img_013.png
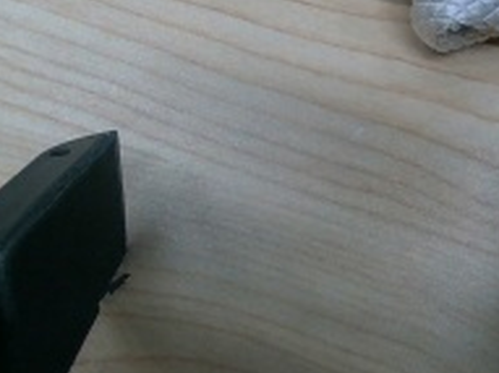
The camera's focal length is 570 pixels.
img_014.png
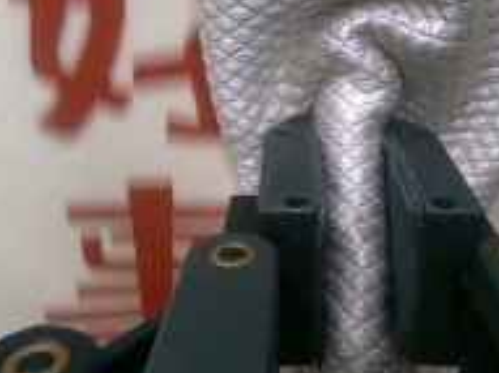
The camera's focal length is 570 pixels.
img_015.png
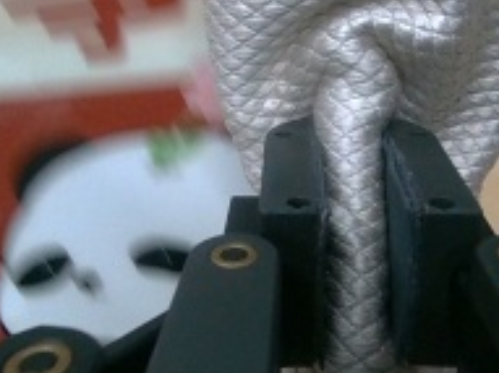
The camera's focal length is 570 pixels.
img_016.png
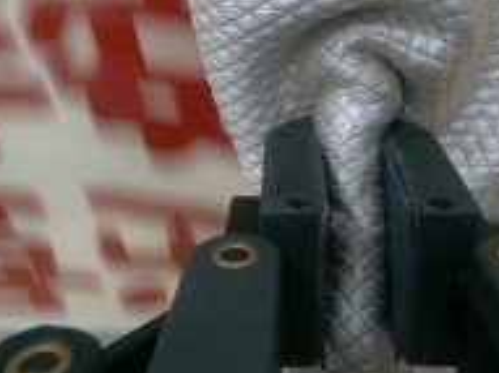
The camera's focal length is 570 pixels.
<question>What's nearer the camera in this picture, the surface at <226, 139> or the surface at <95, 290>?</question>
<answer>The surface at <226, 139>.</answer>
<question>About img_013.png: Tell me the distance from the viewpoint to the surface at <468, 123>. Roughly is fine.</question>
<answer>4 inches.</answer>
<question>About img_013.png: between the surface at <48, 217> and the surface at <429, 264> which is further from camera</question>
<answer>The surface at <429, 264>.</answer>
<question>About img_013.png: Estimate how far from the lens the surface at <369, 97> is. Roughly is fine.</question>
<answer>5 inches.</answer>
